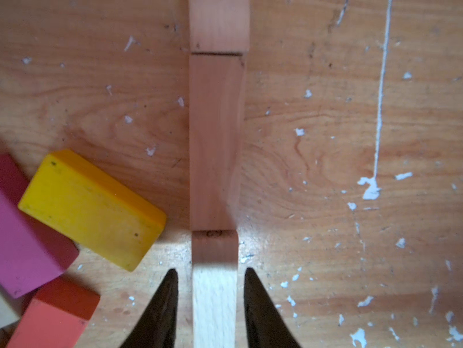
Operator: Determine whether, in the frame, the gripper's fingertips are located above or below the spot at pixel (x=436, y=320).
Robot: above
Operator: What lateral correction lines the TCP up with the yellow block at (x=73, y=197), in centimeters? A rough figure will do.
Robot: 6 left
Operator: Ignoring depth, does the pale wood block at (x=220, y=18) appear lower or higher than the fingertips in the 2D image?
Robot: higher
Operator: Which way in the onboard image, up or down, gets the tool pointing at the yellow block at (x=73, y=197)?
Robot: up
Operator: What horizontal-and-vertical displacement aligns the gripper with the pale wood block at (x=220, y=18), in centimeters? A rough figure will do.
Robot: 0 right, 10 up
